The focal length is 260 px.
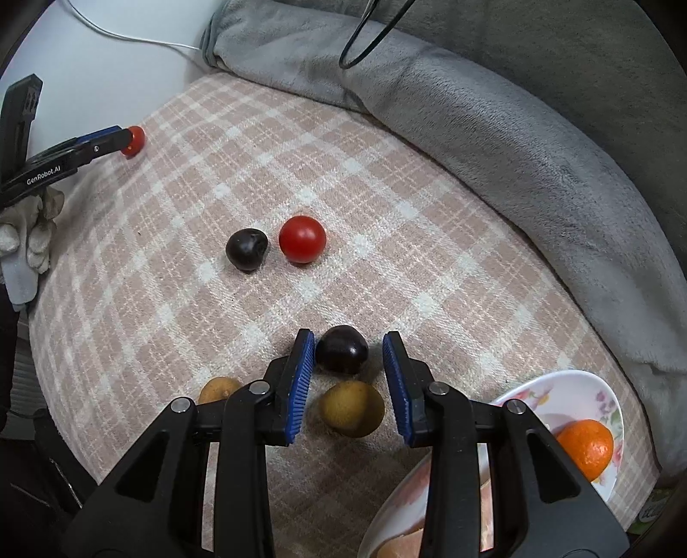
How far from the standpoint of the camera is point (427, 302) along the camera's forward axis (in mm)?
140

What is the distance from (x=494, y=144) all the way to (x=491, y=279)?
83 millimetres

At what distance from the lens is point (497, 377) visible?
124 mm

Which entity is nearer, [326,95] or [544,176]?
[544,176]

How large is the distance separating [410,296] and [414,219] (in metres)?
0.049

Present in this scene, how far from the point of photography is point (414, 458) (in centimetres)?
11.0

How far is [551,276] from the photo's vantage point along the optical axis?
144 millimetres

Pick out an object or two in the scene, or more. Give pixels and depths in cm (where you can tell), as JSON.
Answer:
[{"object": "small red tomato", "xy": [303, 238], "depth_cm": 13.2}, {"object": "brown round fruit", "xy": [352, 409], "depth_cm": 9.9}, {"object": "flowered plate", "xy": [601, 395]}, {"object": "dark plum-like fruit", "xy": [342, 354], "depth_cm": 11.4}]

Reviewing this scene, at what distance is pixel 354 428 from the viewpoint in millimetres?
98

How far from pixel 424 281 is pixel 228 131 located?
19.8 cm

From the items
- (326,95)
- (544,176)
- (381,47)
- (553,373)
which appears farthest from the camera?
(326,95)

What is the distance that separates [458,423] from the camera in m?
0.060

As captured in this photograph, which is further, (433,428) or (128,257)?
(128,257)

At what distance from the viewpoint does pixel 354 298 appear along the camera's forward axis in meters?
0.141

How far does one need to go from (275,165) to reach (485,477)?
0.240 m

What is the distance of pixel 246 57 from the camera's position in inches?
8.01

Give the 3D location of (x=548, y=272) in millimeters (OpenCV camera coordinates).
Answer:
(142, 1, 145)

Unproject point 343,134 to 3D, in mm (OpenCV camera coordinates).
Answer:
(-2, -104, 183)
